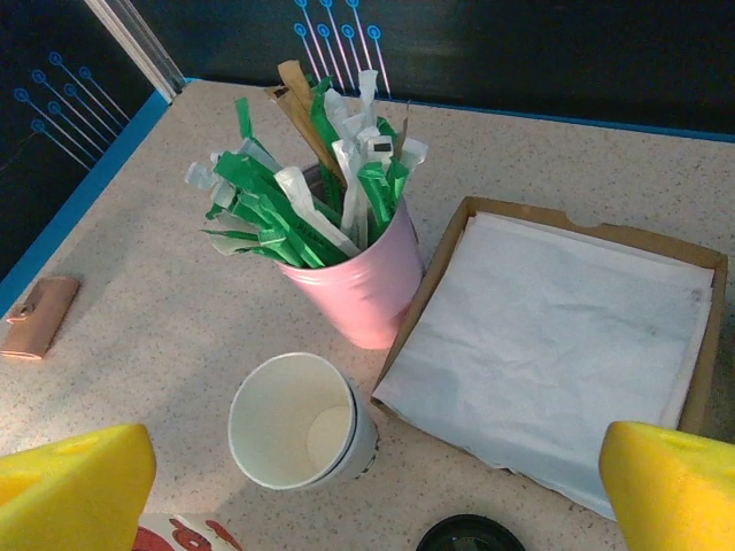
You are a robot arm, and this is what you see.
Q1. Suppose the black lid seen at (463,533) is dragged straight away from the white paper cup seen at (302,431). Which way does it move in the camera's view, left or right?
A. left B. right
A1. B.

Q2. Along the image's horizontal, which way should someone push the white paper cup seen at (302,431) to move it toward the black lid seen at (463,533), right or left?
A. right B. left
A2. A.

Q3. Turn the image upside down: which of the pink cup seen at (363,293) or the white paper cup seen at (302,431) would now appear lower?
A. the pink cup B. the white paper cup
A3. A.

